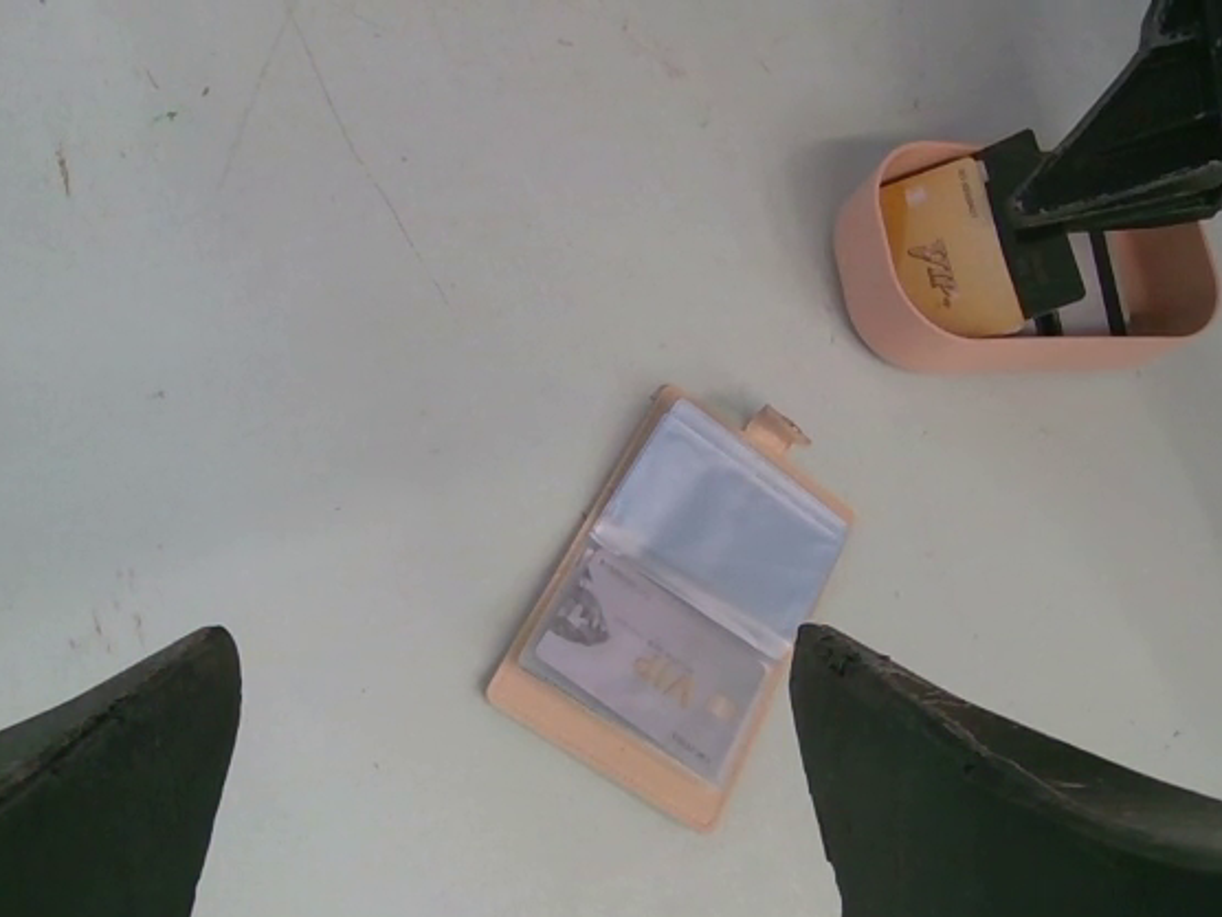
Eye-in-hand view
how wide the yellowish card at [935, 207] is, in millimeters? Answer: 49
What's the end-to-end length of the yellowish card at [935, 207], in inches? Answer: 3.2
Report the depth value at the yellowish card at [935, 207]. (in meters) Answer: 0.439
